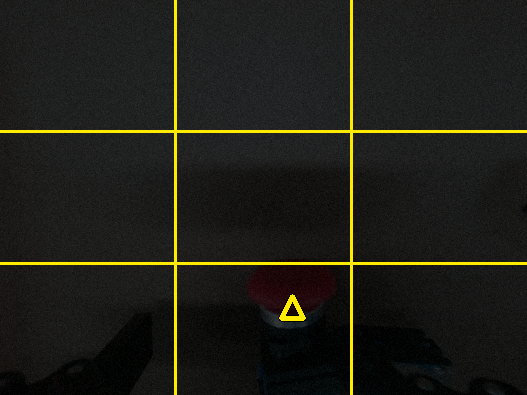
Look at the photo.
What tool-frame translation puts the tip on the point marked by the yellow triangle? Right by 21 millimeters, up by 23 millimeters and back by 35 millimeters
